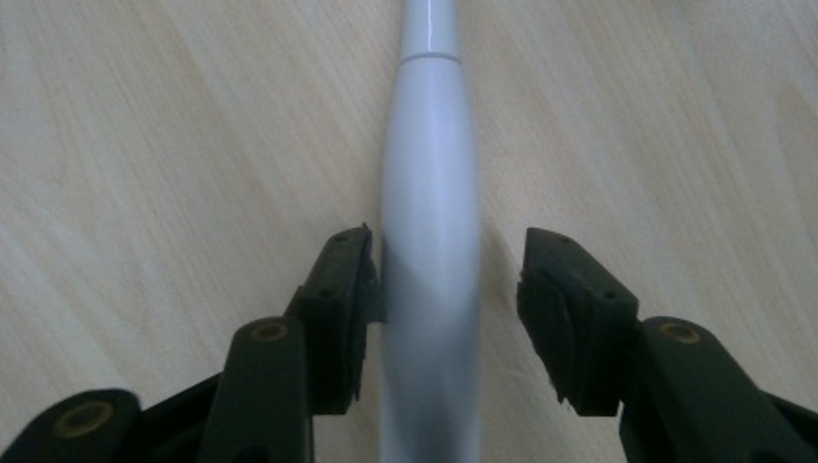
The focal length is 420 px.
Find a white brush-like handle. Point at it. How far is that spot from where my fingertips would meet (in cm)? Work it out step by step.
Where the fingertips would meet: at (441, 255), depth ≈ 11.2 cm
White brush-like handle: at (431, 404), depth ≈ 8.8 cm
Ahead = object depth - fingertip depth = 8.8 - 11.2 = -2.4 cm
Right of the fingertips ≈ -0.4 cm
Down from the fingertips ≈ 3.0 cm
Distance = √(ahead² + right² + down²) = √((-2.4)² + (-0.4)² + 3.0²) = 3.9 cm
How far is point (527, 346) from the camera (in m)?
0.123
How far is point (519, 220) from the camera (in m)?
0.122
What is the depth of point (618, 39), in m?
0.123
